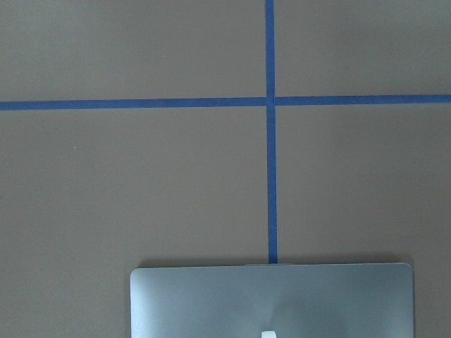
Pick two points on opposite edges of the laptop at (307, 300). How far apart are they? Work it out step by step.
Real size ≈ 30.6 cm
Edge pixels: (130, 300), (413, 300)
Size in pixels = 413 - 130 = 283 px
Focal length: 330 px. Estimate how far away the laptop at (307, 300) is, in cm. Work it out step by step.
Depth = focal length * real size / size in pixels = 330 * 30.6 / 283 = 35.7 cm
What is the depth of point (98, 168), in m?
0.371
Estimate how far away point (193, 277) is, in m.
0.355
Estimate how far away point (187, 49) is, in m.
0.370
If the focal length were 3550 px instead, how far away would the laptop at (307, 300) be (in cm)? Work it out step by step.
Depth = focal length * real size / size in pixels = 3550 * 30.6 / 283 = 383.9 cm
